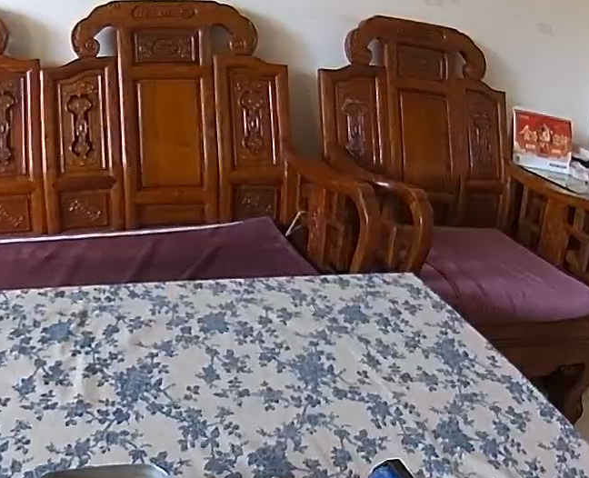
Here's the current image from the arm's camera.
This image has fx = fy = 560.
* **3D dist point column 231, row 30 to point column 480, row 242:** 0.95 meters
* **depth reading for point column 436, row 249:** 1.52 meters
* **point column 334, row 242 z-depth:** 1.29 meters
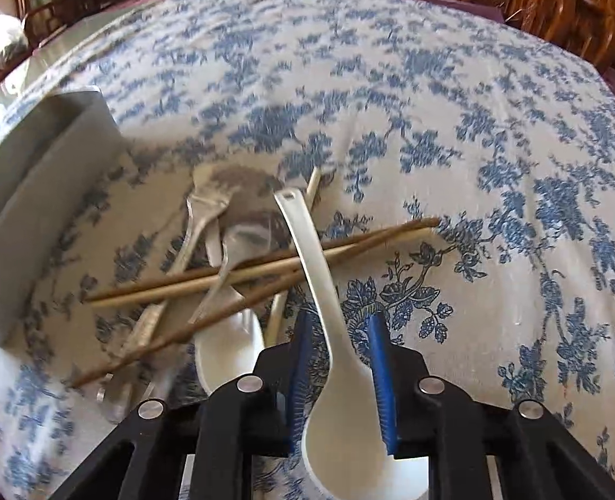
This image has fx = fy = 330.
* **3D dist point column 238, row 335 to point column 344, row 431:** 0.07 meters
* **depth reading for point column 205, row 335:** 0.15 meters
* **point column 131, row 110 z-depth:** 0.27 meters
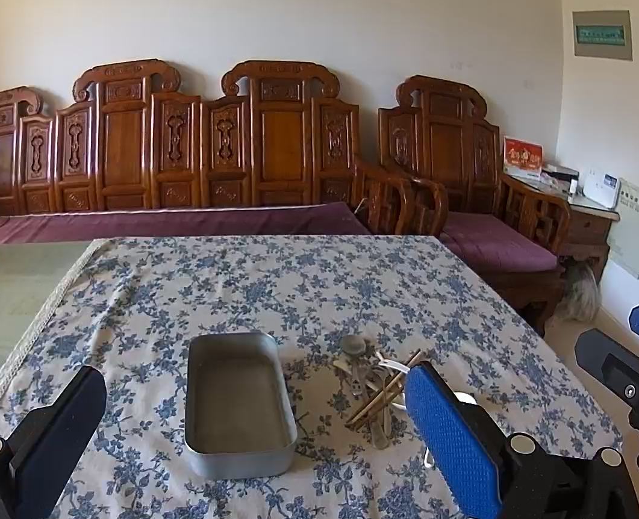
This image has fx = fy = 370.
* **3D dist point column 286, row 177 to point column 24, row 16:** 1.61 meters
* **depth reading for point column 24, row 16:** 1.08 meters
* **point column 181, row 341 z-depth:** 0.57 meters
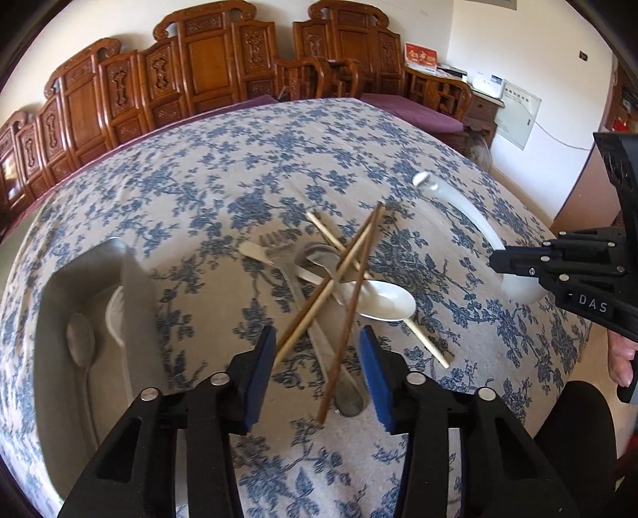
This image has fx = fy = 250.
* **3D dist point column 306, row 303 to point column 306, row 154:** 0.26 meters
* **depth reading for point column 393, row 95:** 1.14 meters
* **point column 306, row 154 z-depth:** 0.34 meters
